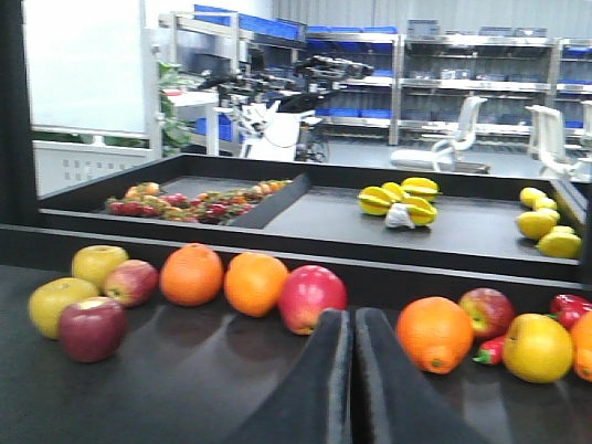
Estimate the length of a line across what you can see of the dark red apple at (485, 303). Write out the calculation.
True size ≈ 6.9 cm
Edge pixels: (478, 287), (500, 334)
Size in the image = √((500 − 478)² + (334 − 287)²) = 52 px
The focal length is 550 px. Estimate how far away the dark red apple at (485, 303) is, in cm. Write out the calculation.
Depth = focal length × true size / size in the image = 550 × 6.9 / 52 = 73.0 cm
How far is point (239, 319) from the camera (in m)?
0.813
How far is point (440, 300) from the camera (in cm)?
69.5
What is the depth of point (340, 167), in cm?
165.9
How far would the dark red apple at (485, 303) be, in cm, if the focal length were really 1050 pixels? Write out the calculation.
Depth = focal length × true size / size in the image = 1050 × 6.9 / 52 = 139.3 cm
